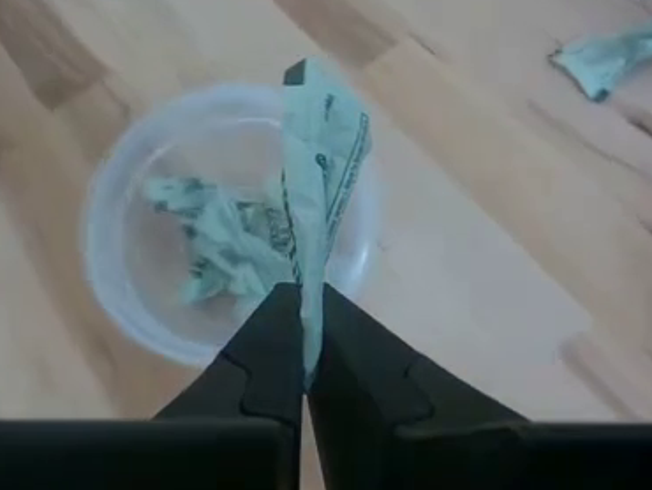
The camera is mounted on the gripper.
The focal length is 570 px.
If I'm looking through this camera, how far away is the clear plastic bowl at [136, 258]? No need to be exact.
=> approx. 26 cm
